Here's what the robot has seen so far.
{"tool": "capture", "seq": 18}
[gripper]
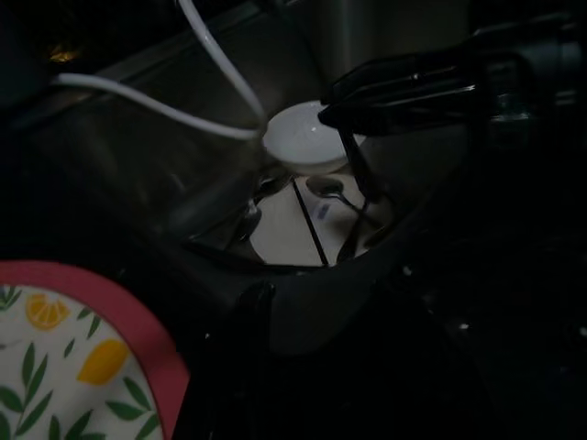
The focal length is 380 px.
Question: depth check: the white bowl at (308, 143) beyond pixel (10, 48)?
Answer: yes

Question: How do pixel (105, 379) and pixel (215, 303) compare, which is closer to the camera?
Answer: pixel (105, 379)

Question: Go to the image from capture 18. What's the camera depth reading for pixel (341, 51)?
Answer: approximately 55.9 cm

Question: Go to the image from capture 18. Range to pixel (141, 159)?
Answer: approximately 40.2 cm

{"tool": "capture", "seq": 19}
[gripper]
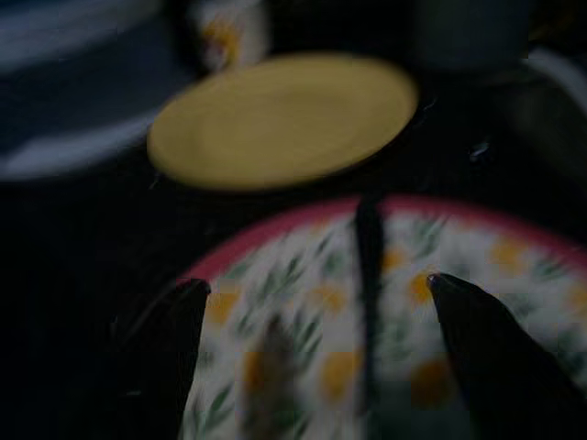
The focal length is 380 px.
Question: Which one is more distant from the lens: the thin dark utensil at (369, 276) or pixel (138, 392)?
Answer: the thin dark utensil at (369, 276)

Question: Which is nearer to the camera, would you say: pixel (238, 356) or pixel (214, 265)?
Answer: pixel (238, 356)

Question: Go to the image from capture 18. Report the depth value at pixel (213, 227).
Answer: approximately 46.8 cm

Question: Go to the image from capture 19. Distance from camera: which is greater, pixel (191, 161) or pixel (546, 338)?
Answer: pixel (191, 161)

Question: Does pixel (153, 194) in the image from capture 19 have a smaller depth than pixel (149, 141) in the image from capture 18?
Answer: yes

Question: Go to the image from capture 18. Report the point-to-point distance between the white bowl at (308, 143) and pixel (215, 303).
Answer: approximately 37.5 cm

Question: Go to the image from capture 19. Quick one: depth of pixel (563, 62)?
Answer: approximately 35.1 cm

